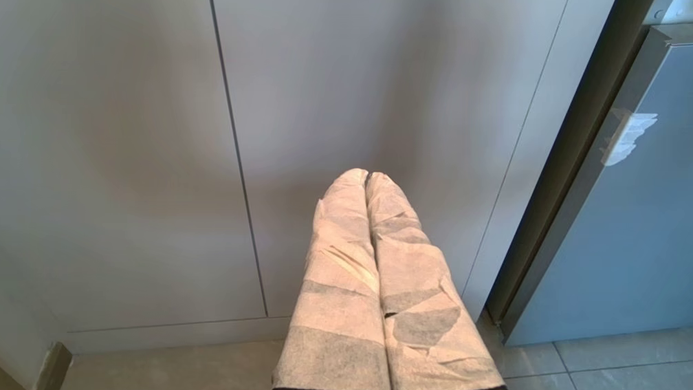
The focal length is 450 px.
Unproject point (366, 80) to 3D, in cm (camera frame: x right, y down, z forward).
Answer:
(2.6, -15.6, 62.4)

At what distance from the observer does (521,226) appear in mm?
947

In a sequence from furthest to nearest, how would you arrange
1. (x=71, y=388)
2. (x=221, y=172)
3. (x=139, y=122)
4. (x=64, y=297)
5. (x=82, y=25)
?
(x=71, y=388)
(x=64, y=297)
(x=221, y=172)
(x=139, y=122)
(x=82, y=25)

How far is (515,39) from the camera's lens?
0.619 m

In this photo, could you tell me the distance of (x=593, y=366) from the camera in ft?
3.569

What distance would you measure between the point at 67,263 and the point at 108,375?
35.3 cm

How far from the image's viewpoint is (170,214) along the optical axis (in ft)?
2.411

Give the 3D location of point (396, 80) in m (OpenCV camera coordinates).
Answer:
(0.067, -0.157, 0.632)

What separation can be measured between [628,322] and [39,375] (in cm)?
129.3

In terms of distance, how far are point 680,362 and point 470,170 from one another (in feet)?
2.652

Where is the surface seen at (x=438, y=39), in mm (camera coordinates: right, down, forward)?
(118, -201, 600)

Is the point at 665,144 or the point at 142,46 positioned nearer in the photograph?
the point at 142,46

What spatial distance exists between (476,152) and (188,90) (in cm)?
45.3

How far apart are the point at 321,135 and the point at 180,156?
0.689 ft

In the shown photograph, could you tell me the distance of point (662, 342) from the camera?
3.749 ft

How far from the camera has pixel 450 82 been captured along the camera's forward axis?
25.53 inches

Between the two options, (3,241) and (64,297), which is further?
(64,297)

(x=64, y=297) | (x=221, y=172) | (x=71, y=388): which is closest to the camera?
(x=221, y=172)

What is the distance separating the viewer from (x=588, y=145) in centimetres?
73.5

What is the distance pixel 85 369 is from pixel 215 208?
0.575m

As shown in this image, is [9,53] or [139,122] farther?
[139,122]

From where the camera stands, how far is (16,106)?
564 millimetres

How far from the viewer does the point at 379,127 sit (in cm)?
68.2
